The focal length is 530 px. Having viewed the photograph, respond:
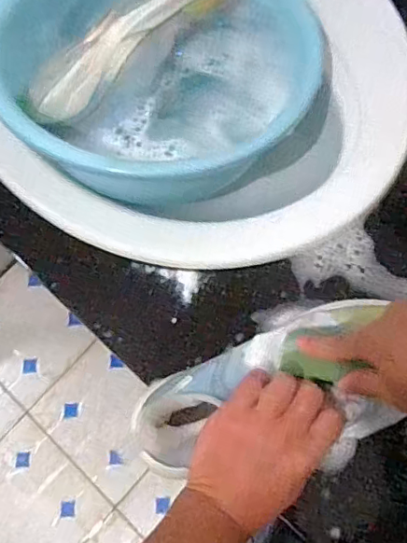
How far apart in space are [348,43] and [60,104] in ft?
1.020

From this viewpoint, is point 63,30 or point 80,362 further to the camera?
point 80,362

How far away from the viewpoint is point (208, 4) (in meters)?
0.537

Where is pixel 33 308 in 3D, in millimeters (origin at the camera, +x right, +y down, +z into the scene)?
(-412, 88, 1307)

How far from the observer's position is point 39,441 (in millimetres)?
1256

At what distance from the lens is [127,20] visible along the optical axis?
523 mm

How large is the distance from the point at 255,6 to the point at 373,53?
13.8 cm

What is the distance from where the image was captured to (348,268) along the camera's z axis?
50.8cm

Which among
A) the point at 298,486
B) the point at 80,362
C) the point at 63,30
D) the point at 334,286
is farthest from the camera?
the point at 80,362

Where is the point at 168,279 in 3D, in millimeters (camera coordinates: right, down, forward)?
(-34, 8, 521)

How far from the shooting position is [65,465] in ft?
4.027

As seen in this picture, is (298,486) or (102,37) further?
(102,37)

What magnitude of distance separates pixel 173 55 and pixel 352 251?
27.7cm

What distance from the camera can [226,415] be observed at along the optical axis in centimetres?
40.6

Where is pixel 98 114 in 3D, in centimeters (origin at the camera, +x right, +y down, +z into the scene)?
(-10.6, -15.9, 53.1)

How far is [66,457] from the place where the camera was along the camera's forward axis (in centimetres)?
123.0

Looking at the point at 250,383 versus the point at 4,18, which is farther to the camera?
the point at 4,18

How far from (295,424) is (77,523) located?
3.191 feet

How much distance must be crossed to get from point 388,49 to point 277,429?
40.2 cm

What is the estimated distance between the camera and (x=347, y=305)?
47.1 cm

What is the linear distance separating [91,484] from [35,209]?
33.95 inches

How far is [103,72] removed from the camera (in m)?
0.523

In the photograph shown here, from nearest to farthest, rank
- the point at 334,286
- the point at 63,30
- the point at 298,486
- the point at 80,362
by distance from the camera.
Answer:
1. the point at 298,486
2. the point at 334,286
3. the point at 63,30
4. the point at 80,362
